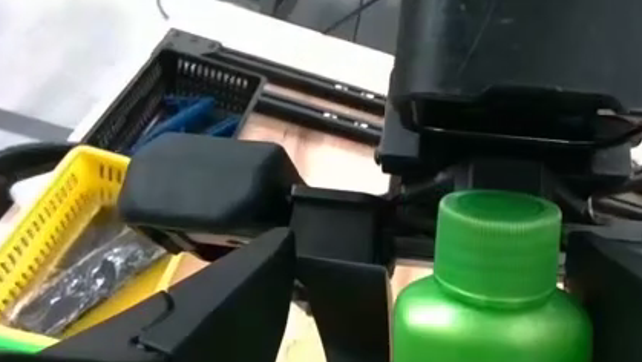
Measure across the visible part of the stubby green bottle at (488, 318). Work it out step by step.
Real size ≈ 3.5 cm
Edge pixels: (394, 318), (587, 318)
Size in the image = 587 - 394 = 193 px
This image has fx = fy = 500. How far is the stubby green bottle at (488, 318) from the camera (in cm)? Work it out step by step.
Depth = focal length * real size / size in the image = 500 * 3.5 / 193 = 9.1 cm
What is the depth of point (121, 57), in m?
1.634
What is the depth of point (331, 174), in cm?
51.6
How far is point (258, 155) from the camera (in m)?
0.122
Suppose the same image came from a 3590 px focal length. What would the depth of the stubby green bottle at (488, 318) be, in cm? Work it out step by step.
Depth = focal length * real size / size in the image = 3590 * 3.5 / 193 = 65.1 cm
